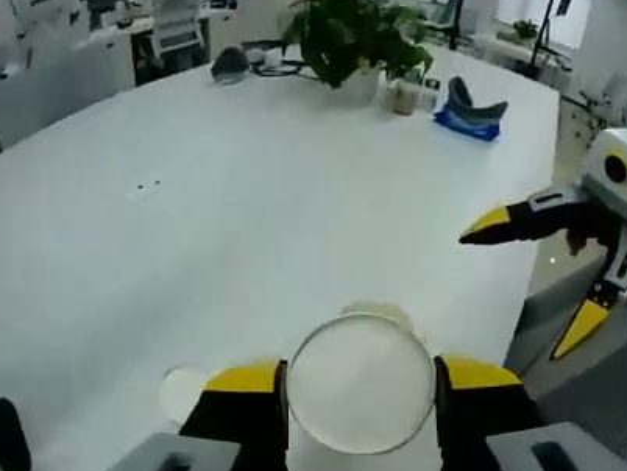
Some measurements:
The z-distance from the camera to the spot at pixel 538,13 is 3.341 m.
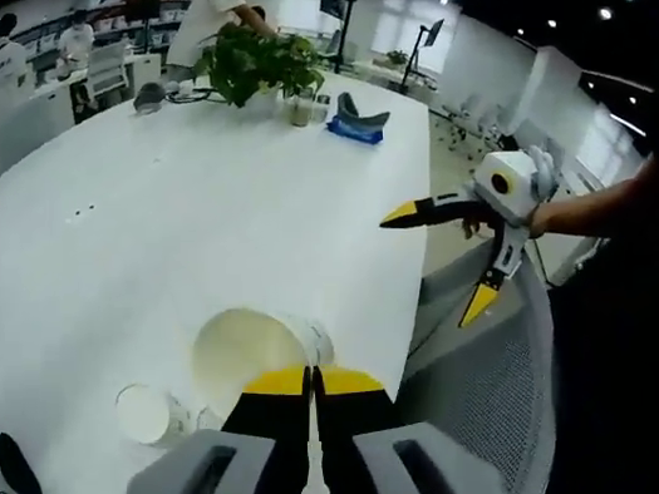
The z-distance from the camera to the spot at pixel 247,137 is 0.637 m.
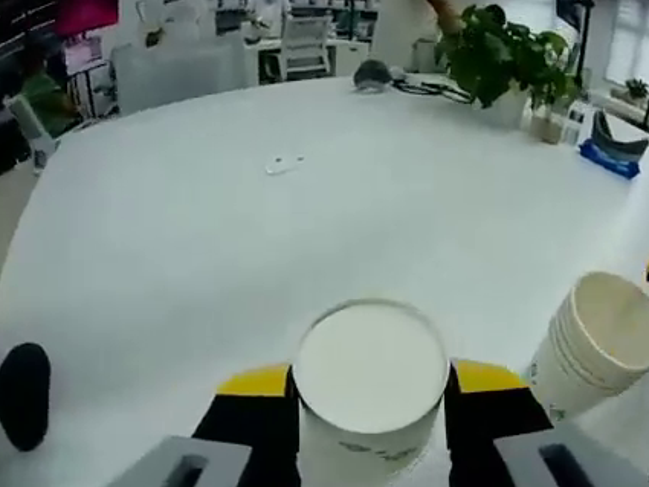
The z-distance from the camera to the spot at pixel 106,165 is 0.517 m.
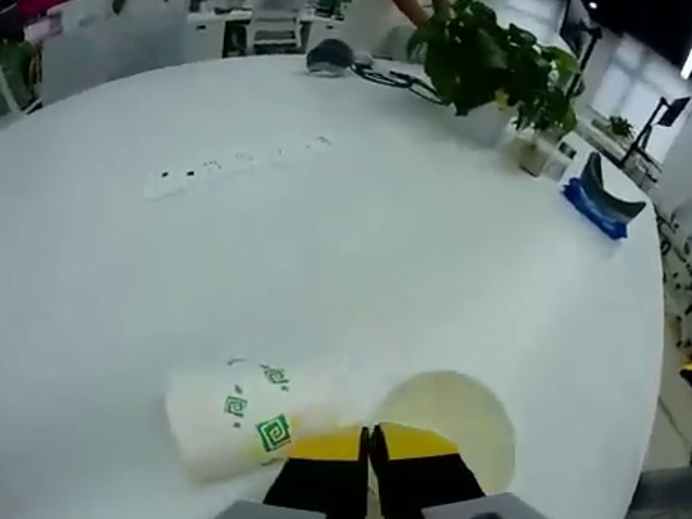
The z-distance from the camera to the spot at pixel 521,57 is 0.423 m.
